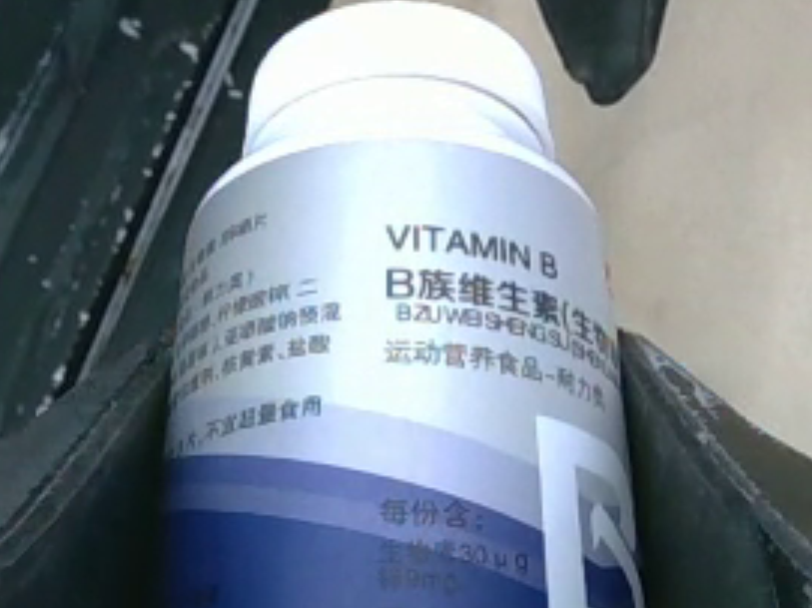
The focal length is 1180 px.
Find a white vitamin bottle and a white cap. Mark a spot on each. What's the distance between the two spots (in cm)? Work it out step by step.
White vitamin bottle: pixel (403, 603), depth ≈ 9.5 cm
White cap: pixel (382, 37), depth ≈ 13.6 cm
Difference across the image ≈ 5.2 cm
Depth difference = 13.6 − 9.5 = 4.1 cm
Total distance = √(difference across the image² + depth difference²) = √(5.2² + 4.1²) = 6.6 cm
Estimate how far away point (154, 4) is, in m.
0.458
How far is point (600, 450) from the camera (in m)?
0.113
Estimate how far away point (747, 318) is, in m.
0.356
